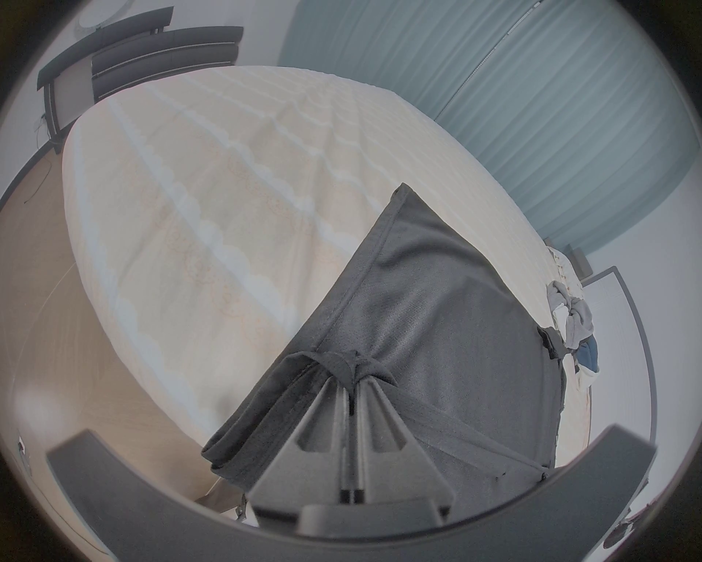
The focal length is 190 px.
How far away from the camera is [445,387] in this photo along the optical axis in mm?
130

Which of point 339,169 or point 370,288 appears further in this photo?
point 339,169

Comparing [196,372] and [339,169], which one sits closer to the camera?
[196,372]

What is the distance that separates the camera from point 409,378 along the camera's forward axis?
12.1cm

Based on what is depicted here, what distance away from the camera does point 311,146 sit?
0.662 feet

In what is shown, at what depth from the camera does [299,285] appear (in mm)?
125

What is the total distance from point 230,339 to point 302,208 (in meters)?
0.115

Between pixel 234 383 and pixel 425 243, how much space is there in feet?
0.662

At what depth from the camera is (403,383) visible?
0.386 feet

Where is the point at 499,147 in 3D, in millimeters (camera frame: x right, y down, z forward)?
(1034, -926, 921)

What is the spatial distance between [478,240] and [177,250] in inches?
15.48

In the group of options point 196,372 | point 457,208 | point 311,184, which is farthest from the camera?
point 457,208

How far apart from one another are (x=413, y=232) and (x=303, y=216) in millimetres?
114

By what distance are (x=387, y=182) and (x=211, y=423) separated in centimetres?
28.9

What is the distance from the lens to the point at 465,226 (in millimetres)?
289

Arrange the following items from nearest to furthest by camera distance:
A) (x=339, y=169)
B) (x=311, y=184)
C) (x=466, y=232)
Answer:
(x=311, y=184), (x=339, y=169), (x=466, y=232)

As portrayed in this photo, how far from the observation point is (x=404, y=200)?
209mm

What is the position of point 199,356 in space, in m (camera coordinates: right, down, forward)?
(-0.081, 0.041, 0.082)

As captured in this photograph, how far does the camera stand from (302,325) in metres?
0.114

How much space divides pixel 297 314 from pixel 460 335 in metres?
0.151

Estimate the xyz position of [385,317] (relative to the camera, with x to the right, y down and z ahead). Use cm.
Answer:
(2.6, 2.6, 13.5)

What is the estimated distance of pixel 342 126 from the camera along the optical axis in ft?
0.865
